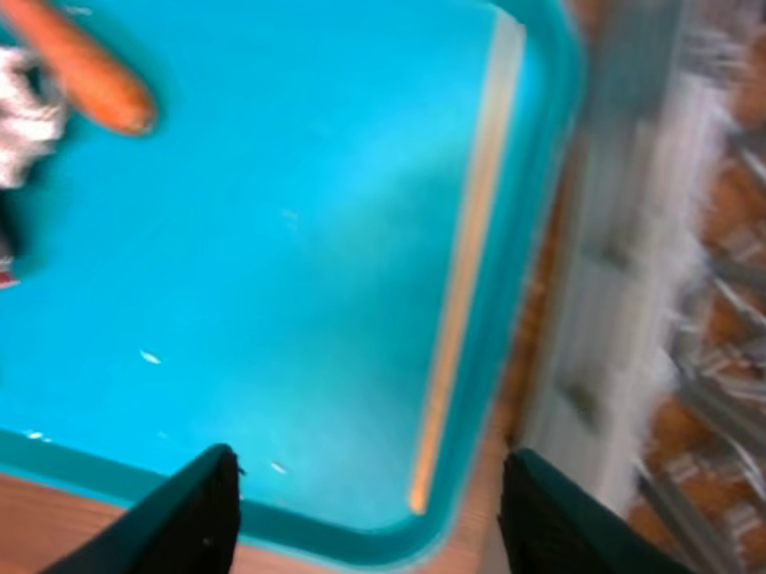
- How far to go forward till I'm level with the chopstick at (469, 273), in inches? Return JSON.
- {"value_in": 6.2}
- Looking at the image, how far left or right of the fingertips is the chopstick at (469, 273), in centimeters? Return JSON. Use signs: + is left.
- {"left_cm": -4.7}
